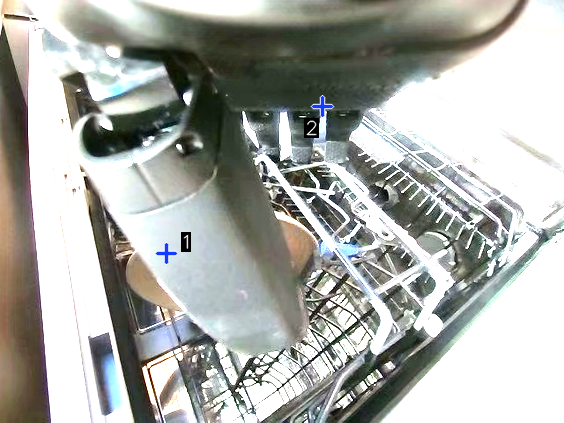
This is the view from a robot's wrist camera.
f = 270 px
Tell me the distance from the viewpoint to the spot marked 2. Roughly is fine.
about 7 cm
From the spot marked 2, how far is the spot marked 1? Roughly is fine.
about 6 cm
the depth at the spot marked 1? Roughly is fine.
about 6 cm
